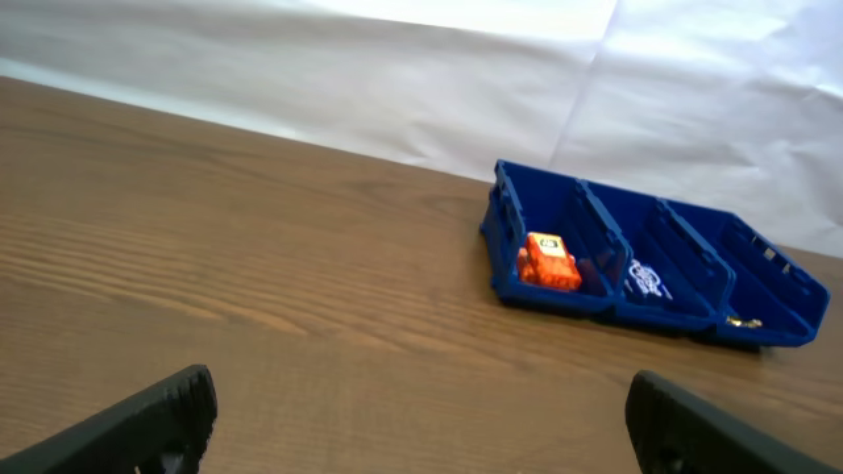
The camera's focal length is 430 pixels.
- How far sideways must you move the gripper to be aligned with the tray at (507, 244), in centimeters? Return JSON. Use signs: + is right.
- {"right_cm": 7}
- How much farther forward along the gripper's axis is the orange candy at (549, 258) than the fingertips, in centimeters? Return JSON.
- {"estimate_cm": 28}
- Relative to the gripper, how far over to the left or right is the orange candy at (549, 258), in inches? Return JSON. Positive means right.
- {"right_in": 4}
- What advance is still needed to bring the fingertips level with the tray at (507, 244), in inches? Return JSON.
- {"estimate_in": 11}
